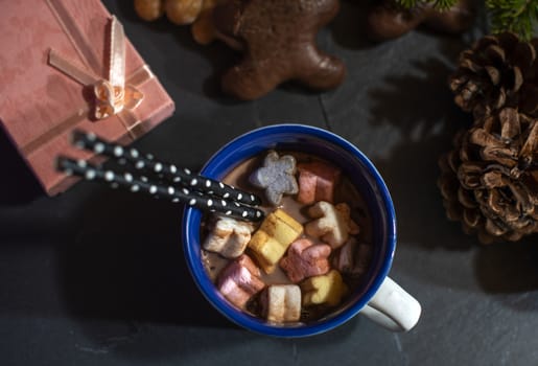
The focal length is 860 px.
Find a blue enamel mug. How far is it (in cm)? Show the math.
Location: (380, 210)
Endpoints: (230, 141), (405, 329)
Span in the image = sqrt((405 - 230)^2 + (329 - 141)^2) = 257 px
Actual span ≈ 10.7 cm
Distance = focal length * actual span / span in the image = 860 * 10.7 / 257 = 35.8 cm
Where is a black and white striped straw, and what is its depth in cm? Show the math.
Location: (159, 190)
Endpoints: (56, 163), (263, 215)
Span in the image = sqrt((263 - 56)^2 + (215 - 163)^2) = 213 px
Actual span ≈ 7.5 cm
Distance = focal length * actual span / span in the image = 860 * 7.5 / 213 = 30.3 cm
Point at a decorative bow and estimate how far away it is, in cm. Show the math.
Location: (102, 87)
Endpoints: (53, 50), (130, 110)
Span in the image = sqrt((130 - 53)^2 + (110 - 50)^2) = 98 px
Actual span ≈ 4.4 cm
Distance = focal length * actual span / span in the image = 860 * 4.4 / 98 = 38.6 cm
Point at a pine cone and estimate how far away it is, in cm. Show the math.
Location: (494, 177)
Endpoints: (486, 243), (503, 109)
Span in the image = sqrt((503 - 486)^2 + (243 - 109)^2) = 135 px
Actual span ≈ 6.0 cm
Distance = focal length * actual span / span in the image = 860 * 6.0 / 135 = 38.2 cm
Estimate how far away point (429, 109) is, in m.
0.420
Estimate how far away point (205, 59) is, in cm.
41.9
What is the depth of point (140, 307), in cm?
40.1
